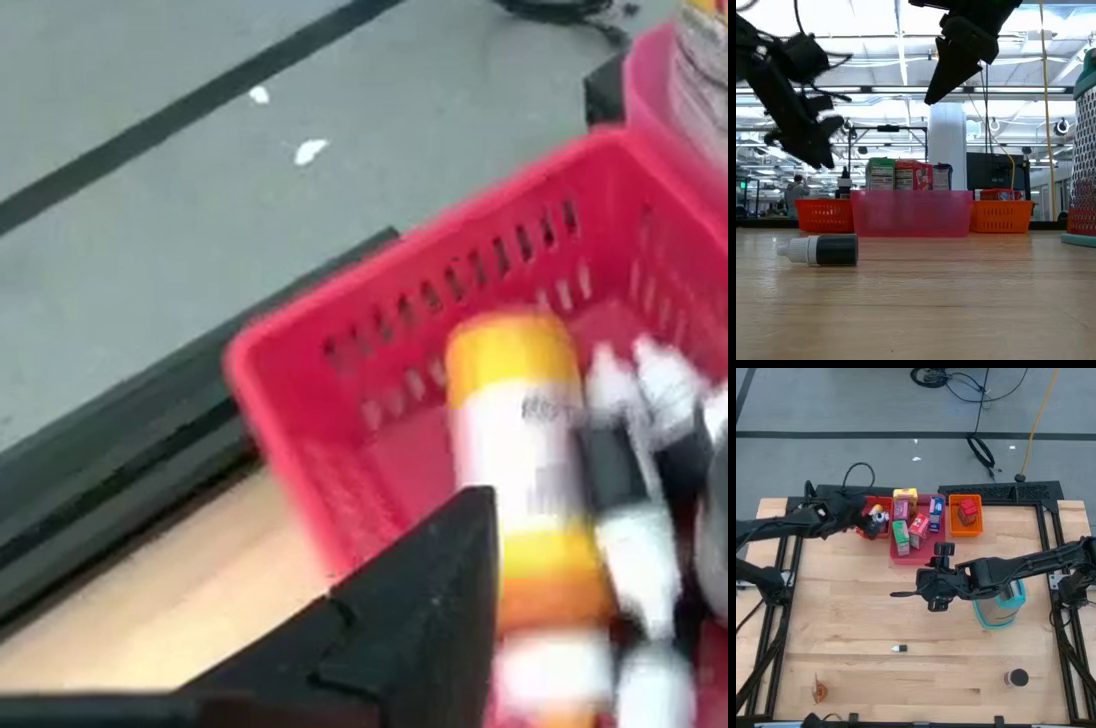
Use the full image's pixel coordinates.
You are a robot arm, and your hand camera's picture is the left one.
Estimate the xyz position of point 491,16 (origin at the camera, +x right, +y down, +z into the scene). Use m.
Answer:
(0.219, -0.593, 1.445)

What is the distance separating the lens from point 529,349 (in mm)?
204

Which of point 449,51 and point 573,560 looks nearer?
point 573,560

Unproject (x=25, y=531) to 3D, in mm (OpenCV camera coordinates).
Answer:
(-84, 43, 242)

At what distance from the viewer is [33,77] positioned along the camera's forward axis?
1674 millimetres

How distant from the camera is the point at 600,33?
136.8cm

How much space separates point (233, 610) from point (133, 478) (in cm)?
4.4

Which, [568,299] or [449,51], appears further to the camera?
[449,51]

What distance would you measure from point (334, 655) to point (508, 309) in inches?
6.26

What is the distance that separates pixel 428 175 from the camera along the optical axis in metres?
1.329

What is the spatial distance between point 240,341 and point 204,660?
0.285ft

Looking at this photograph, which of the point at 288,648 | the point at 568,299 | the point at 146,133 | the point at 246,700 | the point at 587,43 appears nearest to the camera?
the point at 246,700

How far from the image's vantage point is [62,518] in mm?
241

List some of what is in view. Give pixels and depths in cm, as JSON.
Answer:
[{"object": "red slotted basket", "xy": [415, 334], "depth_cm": 21.9}]

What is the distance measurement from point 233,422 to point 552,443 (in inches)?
3.61

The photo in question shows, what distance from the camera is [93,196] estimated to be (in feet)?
4.915

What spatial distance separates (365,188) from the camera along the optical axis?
1.351 metres

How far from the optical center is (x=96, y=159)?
60.46 inches
